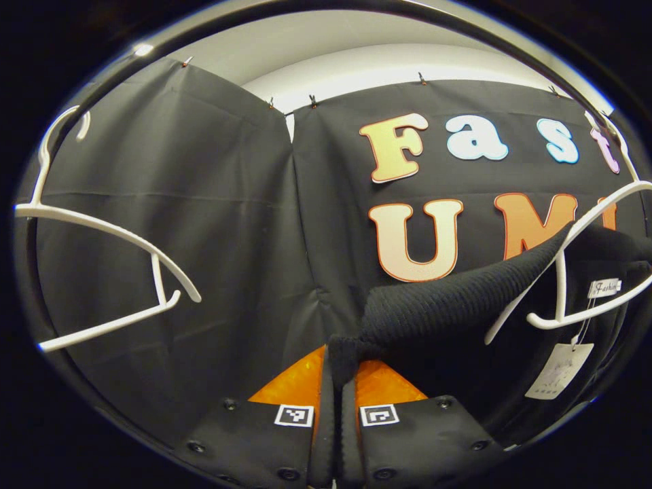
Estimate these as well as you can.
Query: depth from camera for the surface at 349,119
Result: It's 0.867 meters away.
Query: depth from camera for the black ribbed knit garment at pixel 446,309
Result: It's 0.102 meters away.
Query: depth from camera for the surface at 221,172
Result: It's 0.624 meters away.
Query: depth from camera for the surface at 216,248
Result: It's 0.583 meters away.
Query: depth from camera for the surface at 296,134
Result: It's 1.029 meters away.
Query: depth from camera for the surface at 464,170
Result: It's 0.627 meters away.
